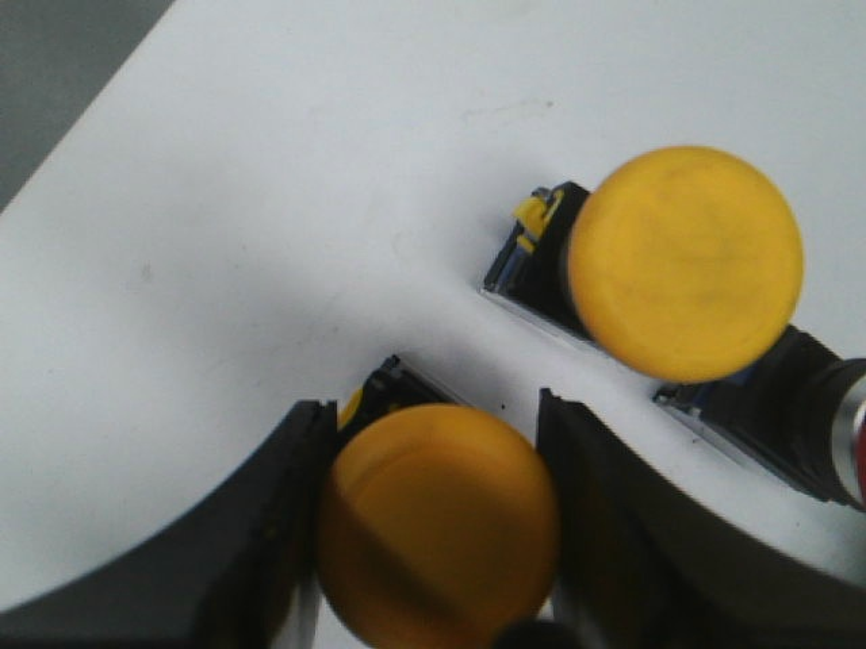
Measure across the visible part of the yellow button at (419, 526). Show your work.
Actual size ≈ 3.8 cm
Edges: (318, 526), (558, 526)
Size in pixels = 558 - 318 = 240 px
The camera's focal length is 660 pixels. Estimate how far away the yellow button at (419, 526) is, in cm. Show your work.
Depth = focal length · actual size / size in pixels = 660 · 3.8 / 240 = 10.4 cm
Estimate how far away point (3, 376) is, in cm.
16.2
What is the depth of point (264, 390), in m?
0.170
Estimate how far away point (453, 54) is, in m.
0.177
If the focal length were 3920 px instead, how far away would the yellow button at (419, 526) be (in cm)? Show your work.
Depth = focal length · actual size / size in pixels = 3920 · 3.8 / 240 = 62.1 cm
